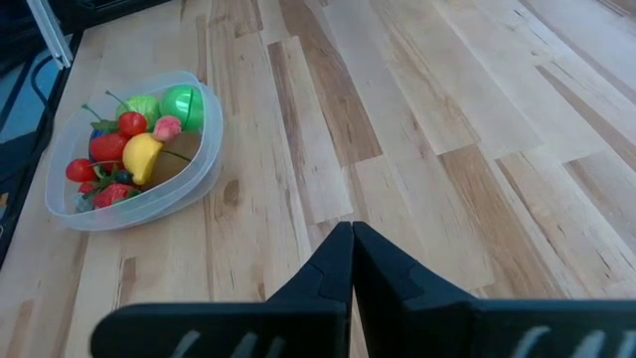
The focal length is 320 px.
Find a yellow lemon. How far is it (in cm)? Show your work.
Position in the image: (142, 148)
Edges: (132, 174), (149, 133)
Size in pixels = √((149 − 132)² + (174 − 133)²) = 44 px
Actual size ≈ 4.3 cm
Distance = focal length × actual size ÷ size in pixels = 320 × 4.3 ÷ 44 = 31.3 cm
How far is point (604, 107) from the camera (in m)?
0.294
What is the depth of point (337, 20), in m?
0.447
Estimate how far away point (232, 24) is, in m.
0.494
